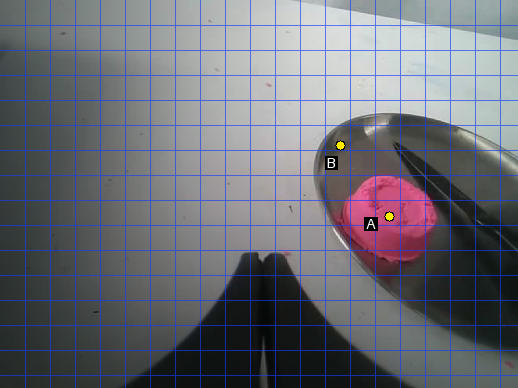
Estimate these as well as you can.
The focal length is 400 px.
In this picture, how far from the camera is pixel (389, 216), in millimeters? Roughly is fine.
303 mm.
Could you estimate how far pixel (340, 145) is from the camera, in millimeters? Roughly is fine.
397 mm.
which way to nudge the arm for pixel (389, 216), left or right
Right.
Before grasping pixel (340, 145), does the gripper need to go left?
No.
